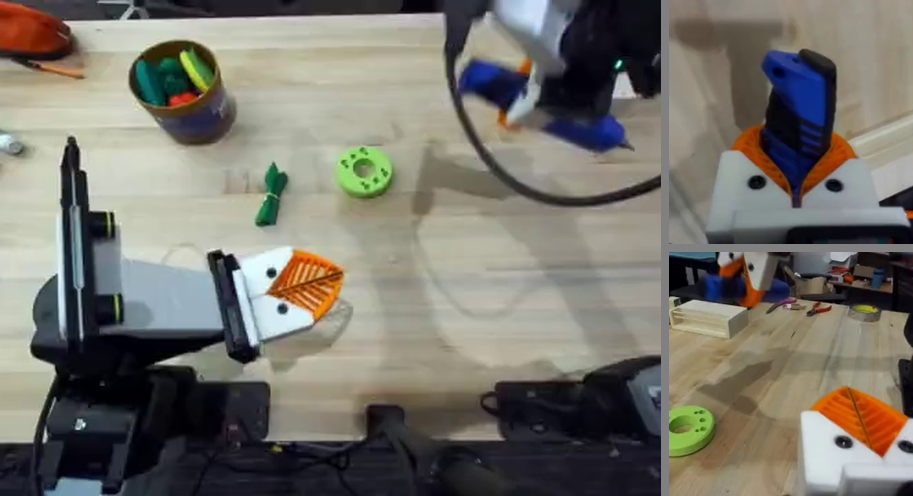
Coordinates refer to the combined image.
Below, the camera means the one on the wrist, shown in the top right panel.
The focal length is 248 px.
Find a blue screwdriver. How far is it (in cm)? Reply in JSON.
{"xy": [796, 116], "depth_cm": 15.5}
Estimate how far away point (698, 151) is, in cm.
34.4
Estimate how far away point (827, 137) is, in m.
0.17
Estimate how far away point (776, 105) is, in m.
0.16
